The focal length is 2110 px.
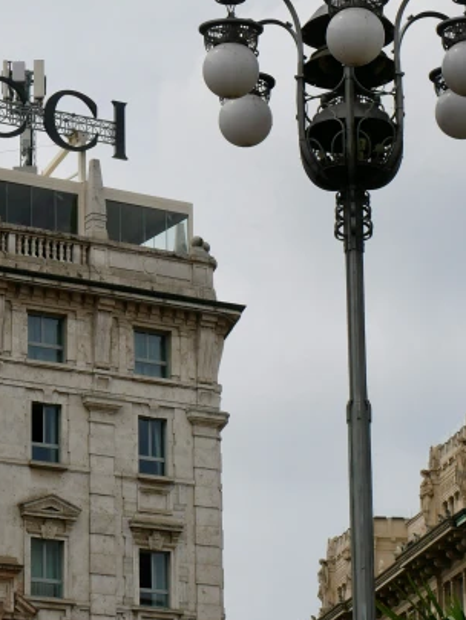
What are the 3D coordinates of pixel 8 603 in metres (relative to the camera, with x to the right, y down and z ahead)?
(-6.19, 8.11, 57.92)

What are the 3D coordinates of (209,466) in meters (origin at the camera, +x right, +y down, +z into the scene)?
(-0.70, 4.64, 62.57)

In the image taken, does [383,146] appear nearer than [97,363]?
Yes

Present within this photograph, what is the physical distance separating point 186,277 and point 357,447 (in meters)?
43.7

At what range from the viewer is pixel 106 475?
60.8 m

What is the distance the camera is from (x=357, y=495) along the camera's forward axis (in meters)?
20.9

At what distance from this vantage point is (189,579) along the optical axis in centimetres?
6093

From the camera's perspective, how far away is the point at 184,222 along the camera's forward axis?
219 feet

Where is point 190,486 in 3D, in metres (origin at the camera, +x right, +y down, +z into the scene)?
(-1.24, 5.18, 61.98)

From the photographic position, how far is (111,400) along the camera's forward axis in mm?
61752

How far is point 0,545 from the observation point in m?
58.6

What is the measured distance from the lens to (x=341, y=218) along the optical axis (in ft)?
73.1

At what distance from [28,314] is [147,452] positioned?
5357 mm

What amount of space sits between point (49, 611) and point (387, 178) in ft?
125

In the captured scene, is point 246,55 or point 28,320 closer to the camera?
point 246,55

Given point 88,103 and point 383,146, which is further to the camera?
point 88,103

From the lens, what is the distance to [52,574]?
5924 centimetres

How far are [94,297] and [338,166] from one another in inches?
1596

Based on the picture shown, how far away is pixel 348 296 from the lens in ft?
71.4

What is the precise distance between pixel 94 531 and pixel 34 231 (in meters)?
9.20

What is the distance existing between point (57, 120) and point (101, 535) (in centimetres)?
1436
